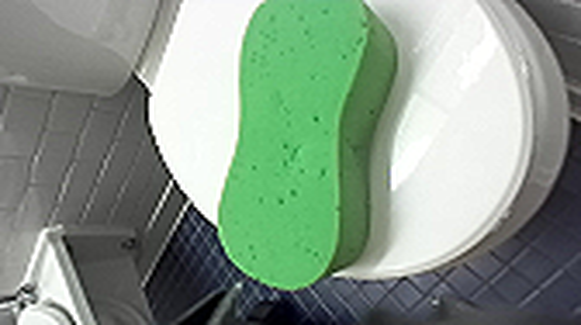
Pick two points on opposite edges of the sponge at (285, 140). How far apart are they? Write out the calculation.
True size ≈ 10.5 cm
Edge pixels: (240, 134), (366, 151)
Apparent size = √((366 - 240)² + (151 - 134)²) = 127 px
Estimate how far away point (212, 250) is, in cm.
106.0
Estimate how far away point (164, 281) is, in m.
1.220
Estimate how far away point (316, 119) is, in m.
0.219
